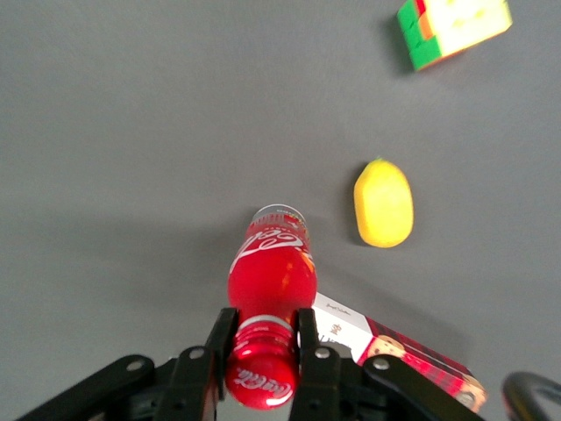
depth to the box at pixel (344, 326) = 13.1 inches
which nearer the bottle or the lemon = the bottle
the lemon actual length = 3.3 inches
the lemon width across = 2.0 inches
